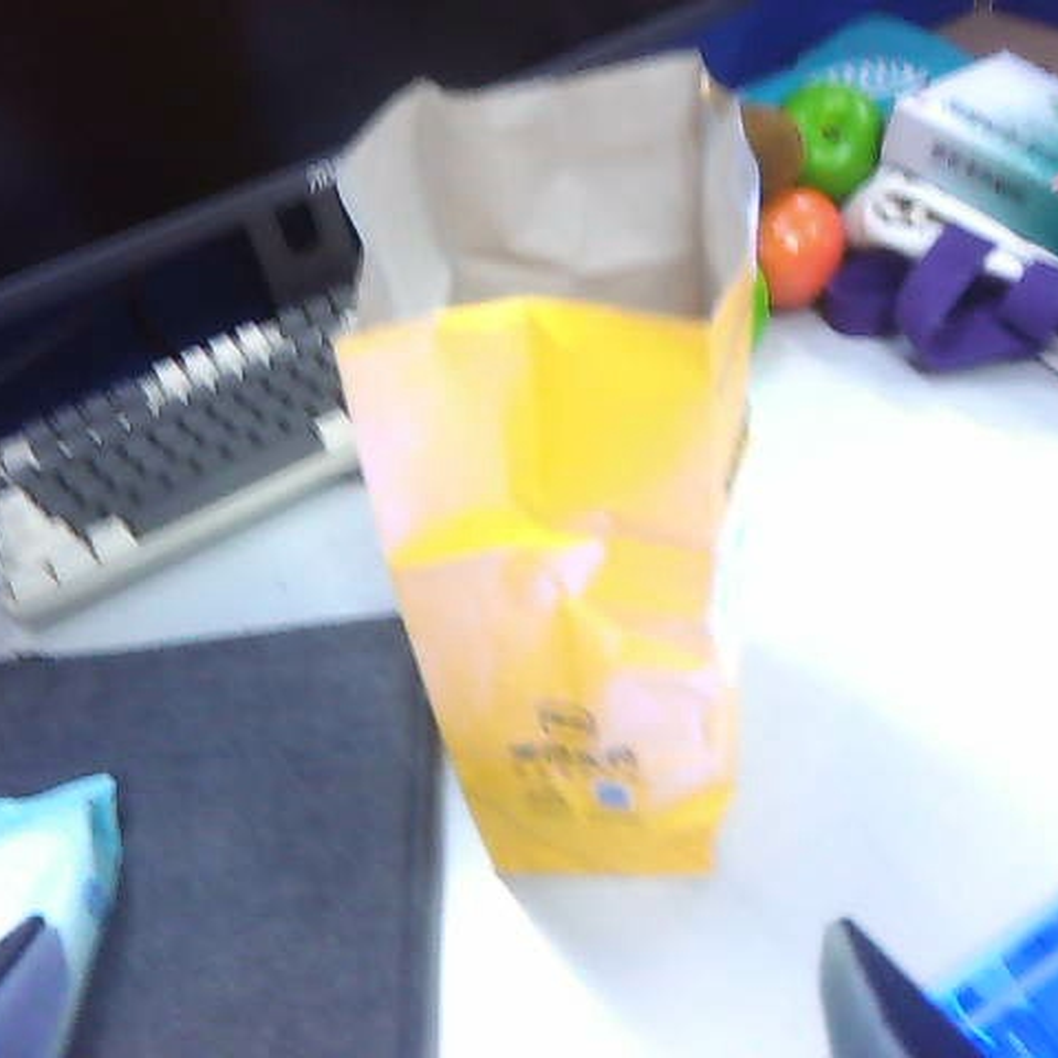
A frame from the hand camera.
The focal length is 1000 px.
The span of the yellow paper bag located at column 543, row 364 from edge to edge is 0.097m.
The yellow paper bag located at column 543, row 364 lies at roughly 0.247m from the camera.
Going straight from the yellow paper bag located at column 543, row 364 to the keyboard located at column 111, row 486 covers 0.438m.
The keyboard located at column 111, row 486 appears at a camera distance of 0.602m.
